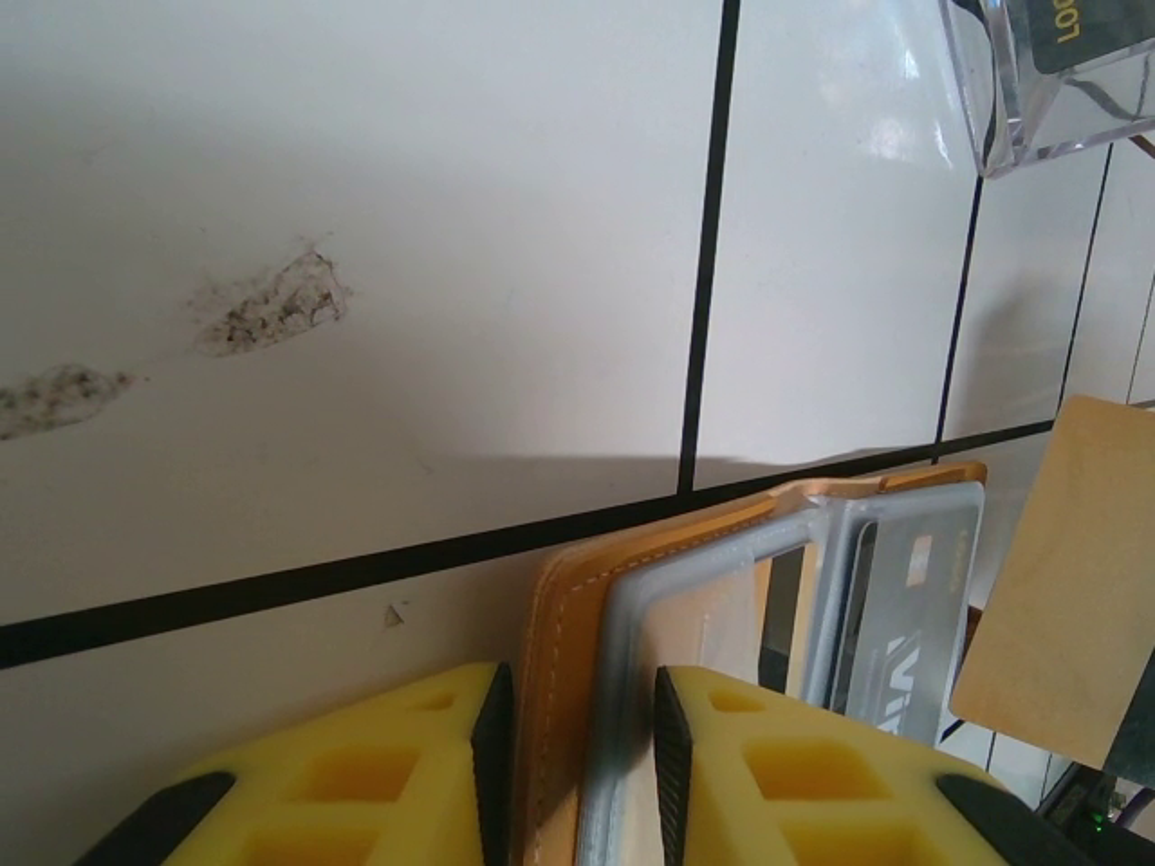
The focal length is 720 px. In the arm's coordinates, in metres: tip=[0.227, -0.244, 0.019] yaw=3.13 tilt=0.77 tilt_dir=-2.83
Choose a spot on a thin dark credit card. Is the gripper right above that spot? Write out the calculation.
Thin dark credit card: at (1072, 31)
Where the gripper would land: (584, 697)
Error right in the image ≈ 0.136 m
Error up in the image ≈ 0.104 m
Image right, in the arm's axes = (cos(yaw), sin(yaw)) = (cos(3.13), sin(3.13)) = (-1.000, 0.012)
Image up, in the arm's axes = (-sin(yaw), cos(yaw)) = (-0.012, -1.000)
Move = error right · image right + error up · image up = 0.136 · (-1.000, 0.012) + 0.104 · (-0.012, -1.000) = (-0.137, -0.102) m
Target = tip + move = (0.227, -0.244) + (-0.137, -0.102) = (0.090, -0.346) m
Length of the move = √((-0.137)² + (-0.102)²) = 0.171 m
Lined up (within 0.02 m)? 0.171 ≥ 0.02, so no
